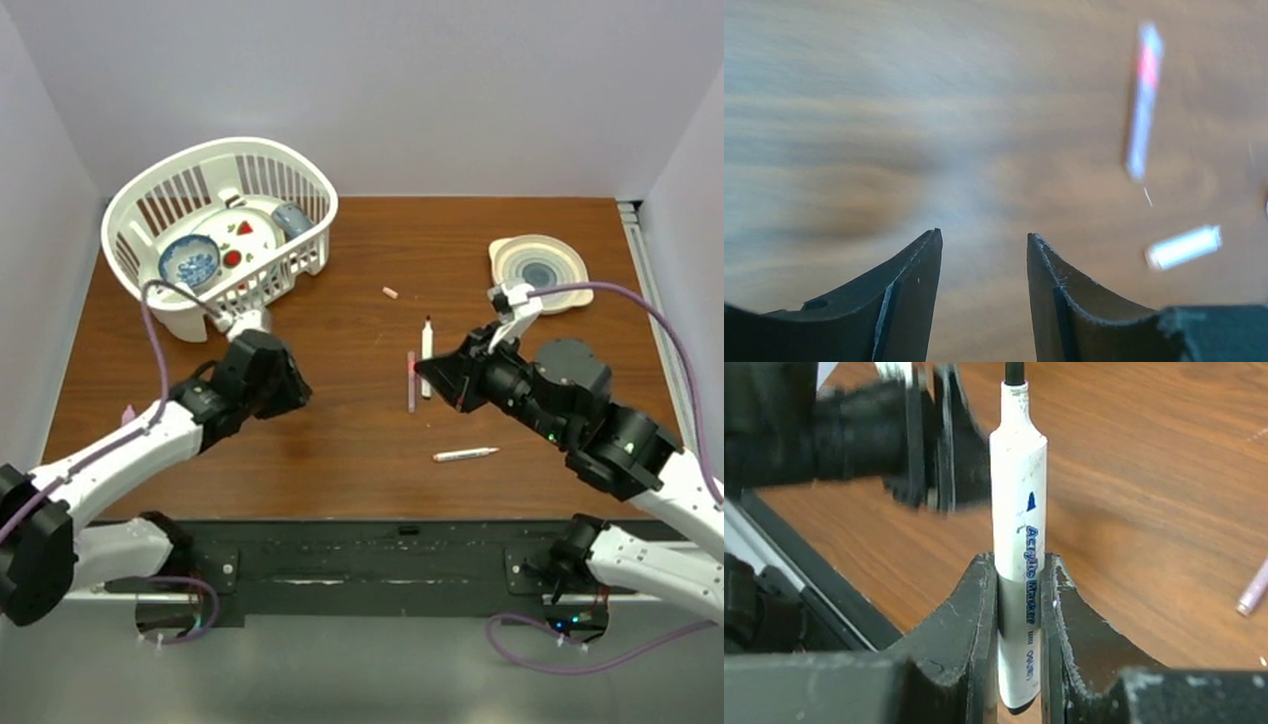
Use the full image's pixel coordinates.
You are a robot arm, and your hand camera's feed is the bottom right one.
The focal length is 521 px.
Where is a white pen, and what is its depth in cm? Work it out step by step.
Location: (1019, 492)
Endpoints: (992, 530), (1045, 530)
Apparent size = 1045 - 992 = 53 px
Physical size ≈ 1.3 cm
Distance from the camera = focal length × physical size / apparent size = 521 × 1.3 / 53 = 12.8 cm
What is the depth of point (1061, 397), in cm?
54.4
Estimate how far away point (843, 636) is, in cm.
54.3
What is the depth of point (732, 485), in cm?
30.2
